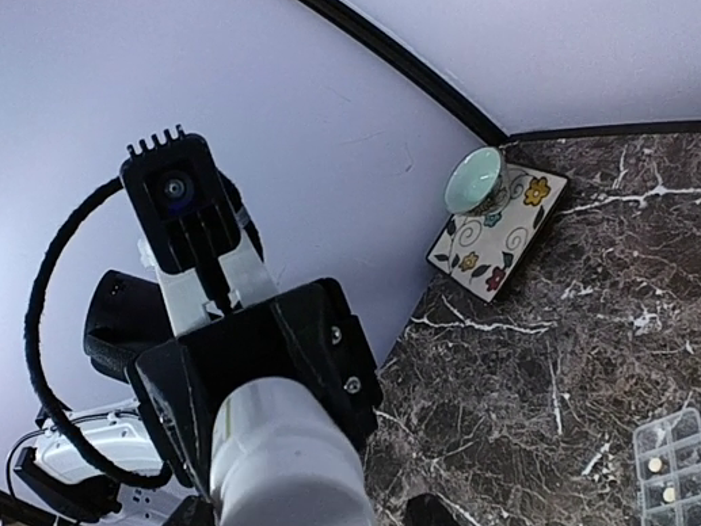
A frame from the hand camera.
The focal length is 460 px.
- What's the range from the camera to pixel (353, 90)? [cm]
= 73.7
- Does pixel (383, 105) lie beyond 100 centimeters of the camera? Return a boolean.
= False
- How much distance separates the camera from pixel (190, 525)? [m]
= 0.074
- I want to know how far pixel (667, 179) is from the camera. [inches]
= 17.8
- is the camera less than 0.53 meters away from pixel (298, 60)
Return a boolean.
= False
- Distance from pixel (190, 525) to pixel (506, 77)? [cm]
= 72.1
